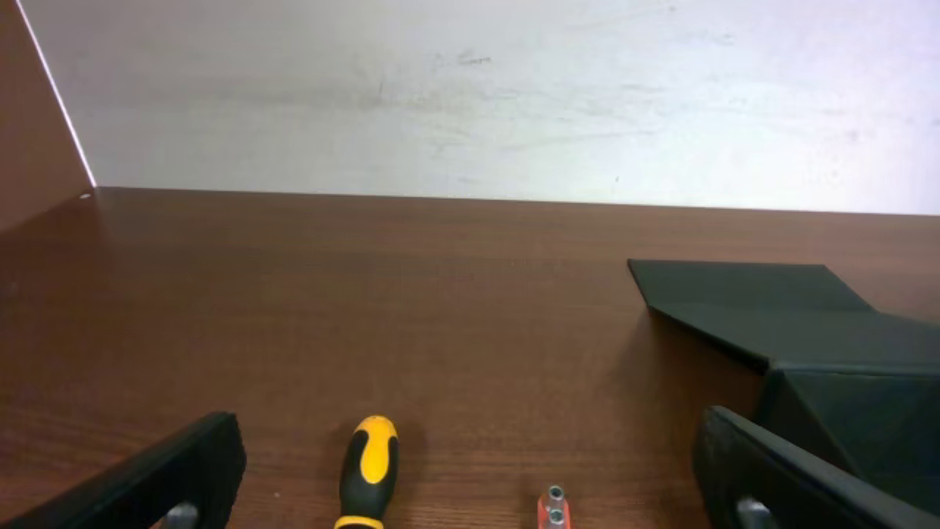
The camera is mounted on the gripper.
Q: lateral offset of the yellow-and-black screwdriver from the end effector's fingertips. [cm]

5.2 left

If I'm looking through this camera, how far away is the yellow-and-black screwdriver, in cm? Digits only.

24.8

Where does the yellow-and-black screwdriver lie vertically with respect to the gripper's line of approach, according to the wrist camera, in cm?

13.0 down

